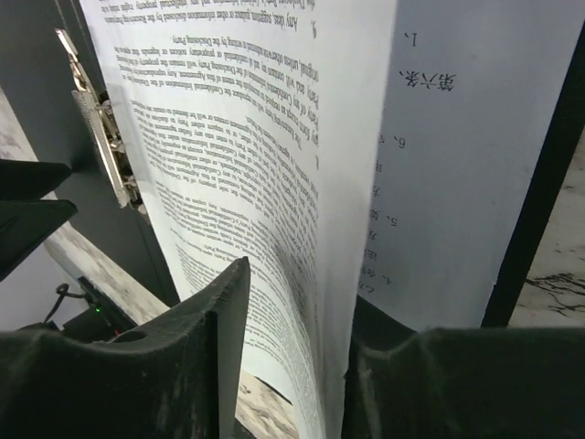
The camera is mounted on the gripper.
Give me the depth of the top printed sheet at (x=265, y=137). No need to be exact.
132 millimeters, roughly.

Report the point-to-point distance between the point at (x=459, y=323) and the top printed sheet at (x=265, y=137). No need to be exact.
About 93 millimeters apart.

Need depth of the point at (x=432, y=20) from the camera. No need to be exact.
I'd estimate 82 millimeters.

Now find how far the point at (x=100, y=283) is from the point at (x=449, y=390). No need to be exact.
The distance is about 604 millimeters.

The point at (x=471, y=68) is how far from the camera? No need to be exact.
The point at (x=471, y=68) sits about 82 millimeters away.

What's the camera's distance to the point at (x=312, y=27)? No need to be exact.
The camera is 91 millimeters from the point at (x=312, y=27).

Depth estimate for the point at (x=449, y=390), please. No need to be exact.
Its depth is about 31 millimeters.

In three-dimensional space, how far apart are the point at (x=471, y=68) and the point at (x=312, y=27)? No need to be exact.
That's roughly 40 millimeters.

